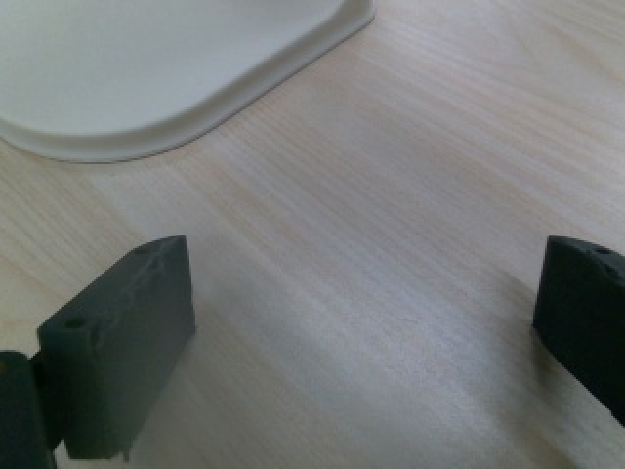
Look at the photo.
point x=149, y=262 distance from lens (centimetres) = 7.6
point x=612, y=116 depth (from camera) (centimetres) = 13.2
Euclidean distance point x=143, y=335 to point x=592, y=284 (centimetres) = 7.8
depth at point x=143, y=335 (centimetres) = 7.1
point x=592, y=284 distance to camera (centimetres) = 7.3
shallower of point x=397, y=348 and point x=131, y=167 = point x=397, y=348
